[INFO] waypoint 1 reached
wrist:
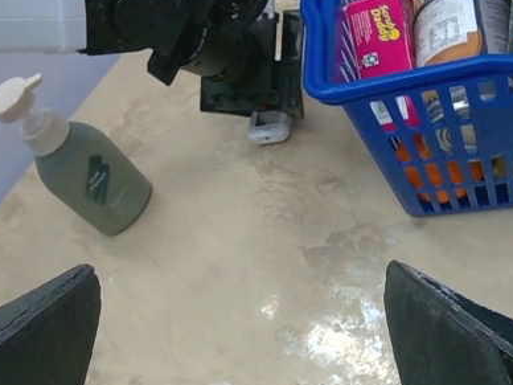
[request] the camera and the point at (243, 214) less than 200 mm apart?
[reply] Nope.
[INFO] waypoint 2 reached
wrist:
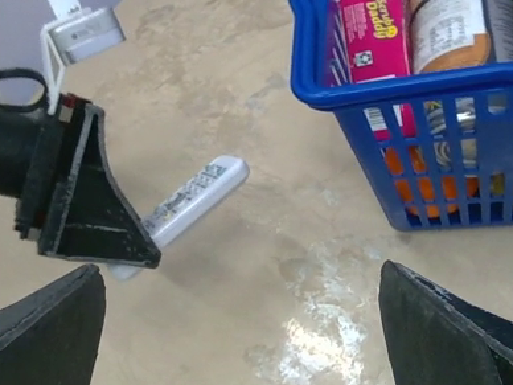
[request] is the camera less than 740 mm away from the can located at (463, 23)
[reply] Yep.
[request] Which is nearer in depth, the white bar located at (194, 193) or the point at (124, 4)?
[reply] Pretty sure it's the white bar located at (194, 193).
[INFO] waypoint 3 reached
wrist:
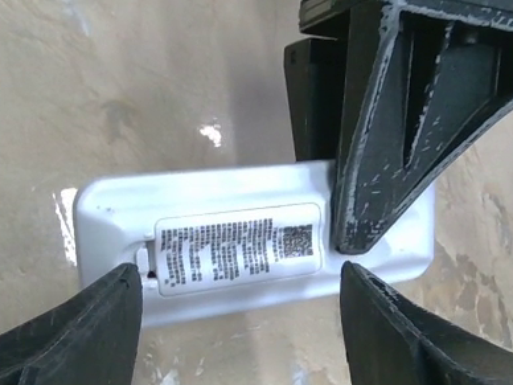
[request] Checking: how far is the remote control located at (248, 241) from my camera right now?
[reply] I'd say 164 mm.
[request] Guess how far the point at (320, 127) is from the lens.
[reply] I'd estimate 197 mm.
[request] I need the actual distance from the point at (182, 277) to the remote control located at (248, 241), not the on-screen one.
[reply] Roughly 24 mm.
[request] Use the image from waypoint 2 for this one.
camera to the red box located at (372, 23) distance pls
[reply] 352 mm or so.
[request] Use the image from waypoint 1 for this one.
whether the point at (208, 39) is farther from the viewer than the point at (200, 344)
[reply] Nope.
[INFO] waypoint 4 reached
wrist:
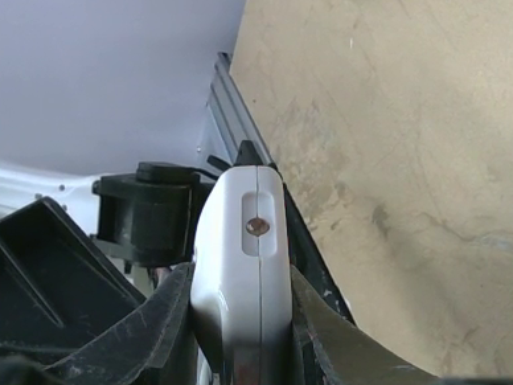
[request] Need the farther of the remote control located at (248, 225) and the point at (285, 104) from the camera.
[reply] The point at (285, 104) lies farther out.
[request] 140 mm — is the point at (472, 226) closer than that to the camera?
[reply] Nope.
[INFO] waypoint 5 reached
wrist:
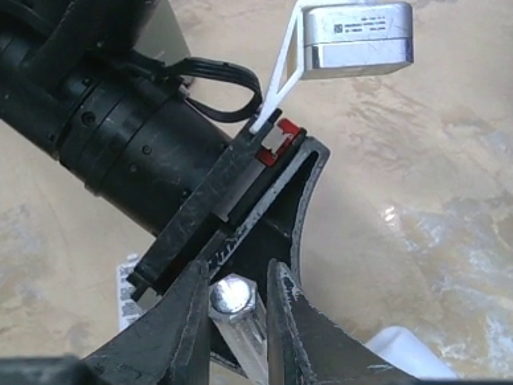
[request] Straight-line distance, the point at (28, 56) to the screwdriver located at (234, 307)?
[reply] Approximately 136 mm.
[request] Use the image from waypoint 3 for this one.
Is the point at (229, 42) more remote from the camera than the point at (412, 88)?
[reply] Yep.
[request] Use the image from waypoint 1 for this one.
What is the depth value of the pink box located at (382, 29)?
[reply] Roughly 393 mm from the viewpoint.
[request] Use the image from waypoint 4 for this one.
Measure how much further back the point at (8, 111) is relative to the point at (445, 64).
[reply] Estimated 392 mm.
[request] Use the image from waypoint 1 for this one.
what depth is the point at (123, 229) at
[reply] Close to 619 mm.
